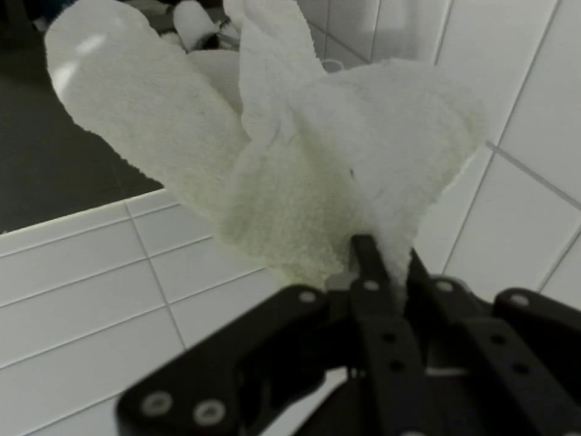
Pixel (481, 254) vs pixel (93, 197), which is nearer the lens?

Pixel (481, 254).

Range to pixel (205, 249) in millimetres?

Around 531 millimeters.

Please report the distance between the lens and pixel (508, 182). Measure in millimetres.

Around 301 millimeters.

Who is nearer to the camera, pixel (139, 386) or pixel (176, 203)?

Pixel (139, 386).

Has pixel (60, 129) got more than 400 millimeters of space between it and the camera?

Yes.

need distance pixel (508, 182) to pixel (93, 197)
Measure in millimetres.

Around 470 millimeters.

need distance pixel (176, 203) to pixel (139, 386)
Measure in millimetres.

Around 517 millimeters.

